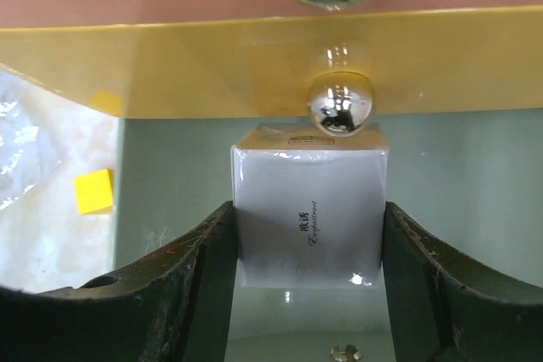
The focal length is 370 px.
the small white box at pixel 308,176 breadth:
5 centimeters
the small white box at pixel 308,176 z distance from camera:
13 centimeters
